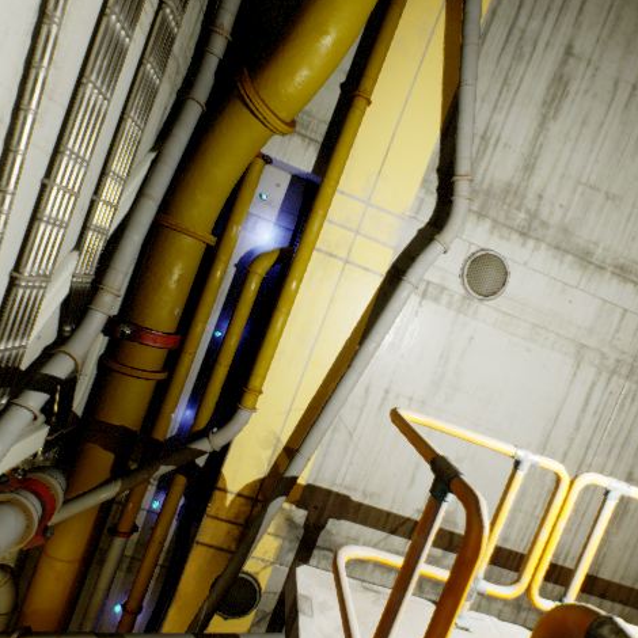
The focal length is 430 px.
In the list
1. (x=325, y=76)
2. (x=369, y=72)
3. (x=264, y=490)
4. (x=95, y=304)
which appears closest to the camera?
(x=95, y=304)

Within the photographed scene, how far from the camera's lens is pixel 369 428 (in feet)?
22.8

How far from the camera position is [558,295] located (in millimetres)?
7094

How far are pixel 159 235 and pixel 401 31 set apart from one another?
4.69 metres

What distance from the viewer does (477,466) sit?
23.4 ft

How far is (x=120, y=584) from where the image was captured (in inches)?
284

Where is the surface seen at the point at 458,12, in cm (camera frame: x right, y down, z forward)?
(212, -461, 671)

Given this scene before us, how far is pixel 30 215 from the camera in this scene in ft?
12.8

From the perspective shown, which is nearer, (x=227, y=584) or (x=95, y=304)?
(x=95, y=304)

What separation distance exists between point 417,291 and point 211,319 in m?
3.35

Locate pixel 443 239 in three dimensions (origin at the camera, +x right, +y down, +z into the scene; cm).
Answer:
(180, -113, 623)

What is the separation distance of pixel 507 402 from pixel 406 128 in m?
4.70

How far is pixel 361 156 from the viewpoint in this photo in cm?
671

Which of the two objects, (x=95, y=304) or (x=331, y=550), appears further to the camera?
(x=331, y=550)

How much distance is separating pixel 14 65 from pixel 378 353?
534cm

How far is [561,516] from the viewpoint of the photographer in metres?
2.99

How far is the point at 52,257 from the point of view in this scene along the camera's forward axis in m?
4.22

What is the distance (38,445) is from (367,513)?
15.9 ft

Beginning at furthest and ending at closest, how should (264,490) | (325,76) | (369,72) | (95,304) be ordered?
(264,490) > (369,72) > (325,76) > (95,304)

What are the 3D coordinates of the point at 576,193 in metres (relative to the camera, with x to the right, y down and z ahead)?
(4.21, -2.03, 7.02)

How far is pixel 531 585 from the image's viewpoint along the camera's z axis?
9.87 feet

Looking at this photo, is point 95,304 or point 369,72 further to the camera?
point 369,72

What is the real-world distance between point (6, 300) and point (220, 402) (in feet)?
12.3
